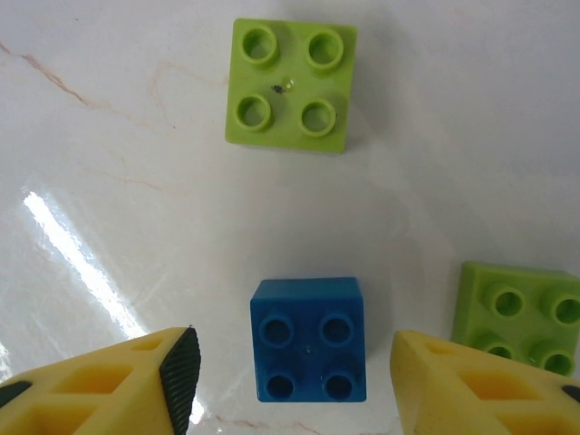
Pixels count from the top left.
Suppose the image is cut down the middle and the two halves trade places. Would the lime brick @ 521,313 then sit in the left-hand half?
yes
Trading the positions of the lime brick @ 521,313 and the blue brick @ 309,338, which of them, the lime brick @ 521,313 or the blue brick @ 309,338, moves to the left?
the lime brick
